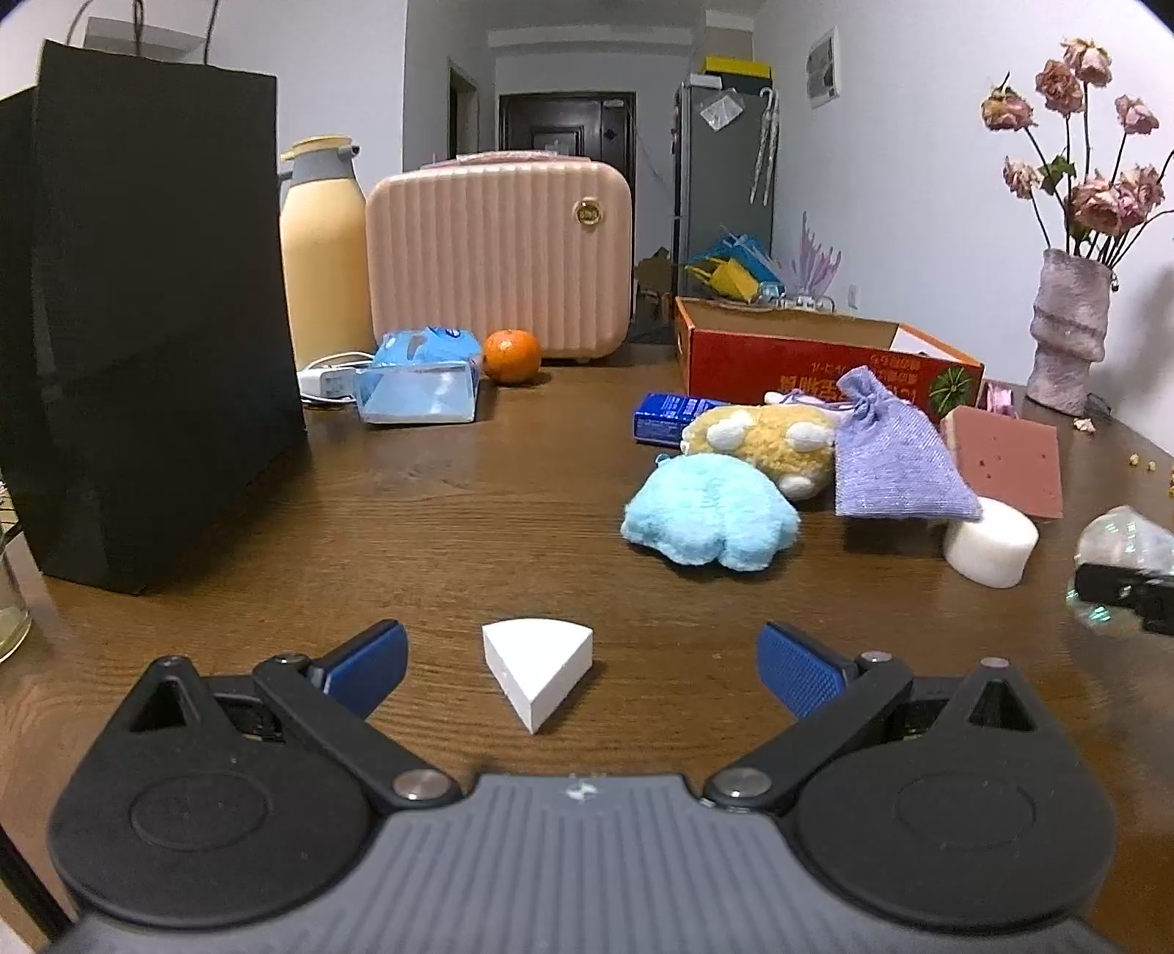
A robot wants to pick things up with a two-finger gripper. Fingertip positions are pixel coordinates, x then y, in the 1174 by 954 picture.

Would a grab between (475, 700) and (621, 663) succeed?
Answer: Yes

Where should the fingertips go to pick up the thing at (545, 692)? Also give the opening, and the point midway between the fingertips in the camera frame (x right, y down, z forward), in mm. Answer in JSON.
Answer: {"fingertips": [[456, 713], [628, 638]], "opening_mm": 79, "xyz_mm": [-14, 72, 206]}

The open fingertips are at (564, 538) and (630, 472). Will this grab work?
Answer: No

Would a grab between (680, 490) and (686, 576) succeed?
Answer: Yes

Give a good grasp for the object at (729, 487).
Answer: [[618, 527], [781, 566]]

